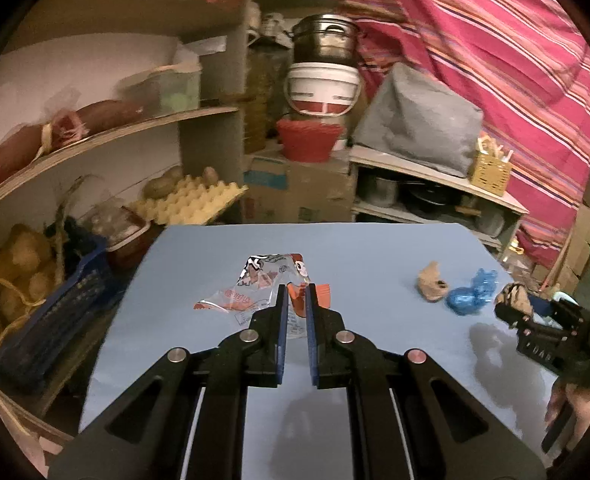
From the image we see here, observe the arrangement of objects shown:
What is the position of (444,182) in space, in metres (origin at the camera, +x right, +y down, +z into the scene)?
(0.493, -0.185, 0.633)

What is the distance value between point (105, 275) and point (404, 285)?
0.516m

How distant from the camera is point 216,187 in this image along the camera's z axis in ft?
2.306

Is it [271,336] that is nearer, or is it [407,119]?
[271,336]

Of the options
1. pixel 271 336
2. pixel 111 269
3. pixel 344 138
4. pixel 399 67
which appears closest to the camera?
pixel 271 336

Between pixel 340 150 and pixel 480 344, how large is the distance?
847mm

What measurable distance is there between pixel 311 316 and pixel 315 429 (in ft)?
0.540

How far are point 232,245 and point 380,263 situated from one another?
0.253 metres

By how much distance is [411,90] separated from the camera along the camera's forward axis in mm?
631

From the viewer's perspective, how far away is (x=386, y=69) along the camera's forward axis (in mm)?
813

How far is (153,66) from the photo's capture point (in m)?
0.455

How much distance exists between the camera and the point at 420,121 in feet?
2.178

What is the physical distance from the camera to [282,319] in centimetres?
9.2

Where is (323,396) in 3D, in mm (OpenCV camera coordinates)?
(28, 158, 195)

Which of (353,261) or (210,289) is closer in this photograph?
(210,289)

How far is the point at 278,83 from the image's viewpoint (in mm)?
858

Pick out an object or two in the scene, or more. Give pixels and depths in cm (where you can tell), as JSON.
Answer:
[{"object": "yellow moulded egg tray", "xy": [190, 204], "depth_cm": 61.2}, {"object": "smooth pale-blue table", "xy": [371, 251], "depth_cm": 39.5}, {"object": "red-and-pink striped cloth", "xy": [503, 70]}, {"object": "white bucket", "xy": [324, 89], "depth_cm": 75.1}]

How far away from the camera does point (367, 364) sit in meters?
0.061
